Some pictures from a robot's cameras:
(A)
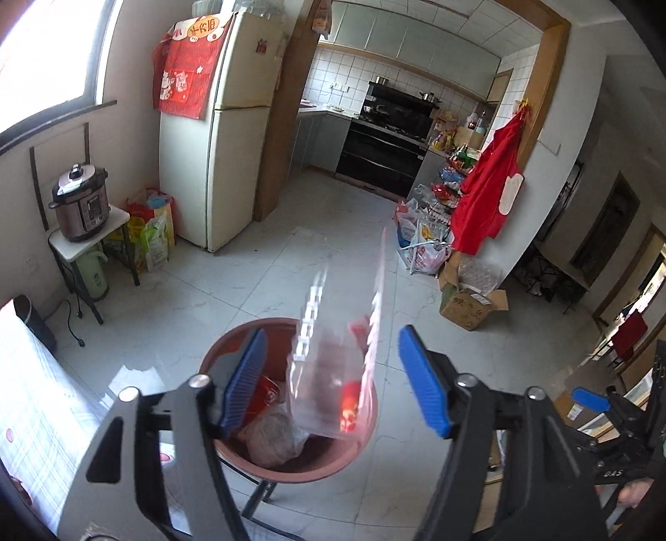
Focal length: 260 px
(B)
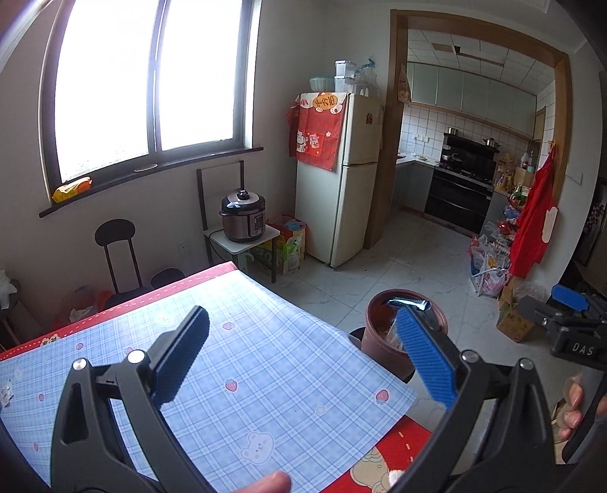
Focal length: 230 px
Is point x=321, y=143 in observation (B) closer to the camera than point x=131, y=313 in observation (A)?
No.
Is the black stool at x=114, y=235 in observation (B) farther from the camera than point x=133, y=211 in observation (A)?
No.
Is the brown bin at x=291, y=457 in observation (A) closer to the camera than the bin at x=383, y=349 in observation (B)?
Yes.
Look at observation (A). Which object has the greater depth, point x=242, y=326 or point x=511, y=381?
point x=511, y=381
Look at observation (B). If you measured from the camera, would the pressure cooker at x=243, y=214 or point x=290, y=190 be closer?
pressure cooker at x=243, y=214
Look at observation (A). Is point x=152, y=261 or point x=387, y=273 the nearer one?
point x=152, y=261
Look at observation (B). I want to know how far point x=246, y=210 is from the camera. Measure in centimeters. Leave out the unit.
132
